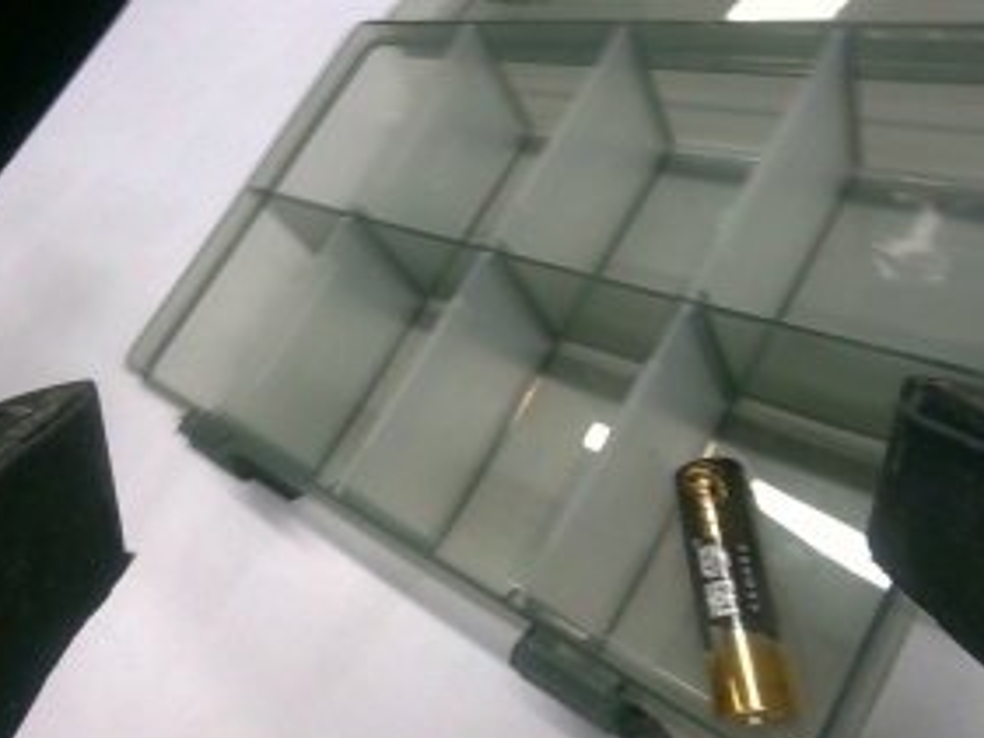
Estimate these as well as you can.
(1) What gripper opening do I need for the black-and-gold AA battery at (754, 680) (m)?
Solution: 0.012 m.
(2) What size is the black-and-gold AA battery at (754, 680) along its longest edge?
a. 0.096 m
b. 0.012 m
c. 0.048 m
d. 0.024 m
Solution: c
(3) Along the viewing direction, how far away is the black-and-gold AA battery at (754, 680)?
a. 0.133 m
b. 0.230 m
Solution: a
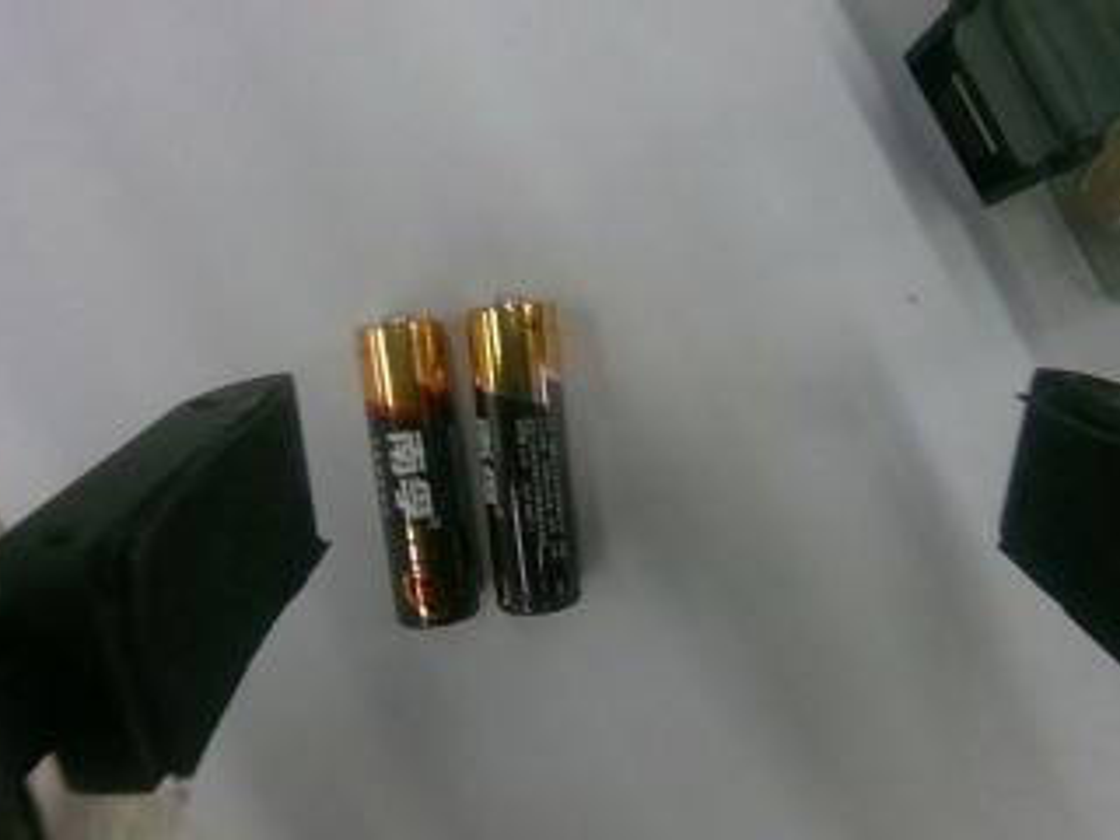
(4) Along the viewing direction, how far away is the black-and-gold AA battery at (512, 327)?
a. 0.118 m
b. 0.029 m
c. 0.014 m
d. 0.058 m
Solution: a
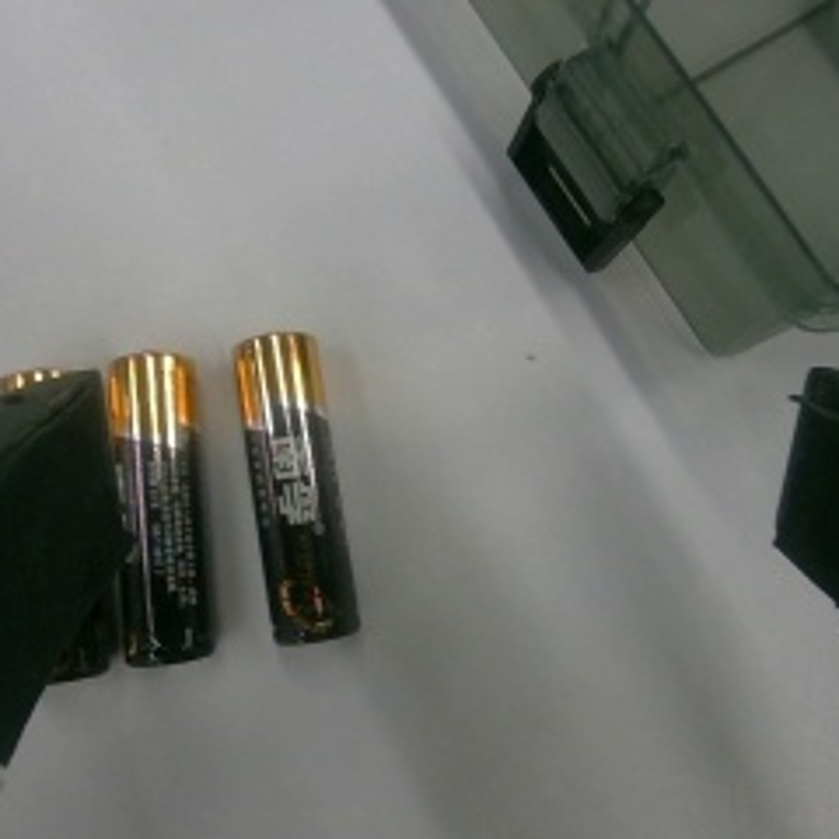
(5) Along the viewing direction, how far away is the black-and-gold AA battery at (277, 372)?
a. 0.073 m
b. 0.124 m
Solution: b
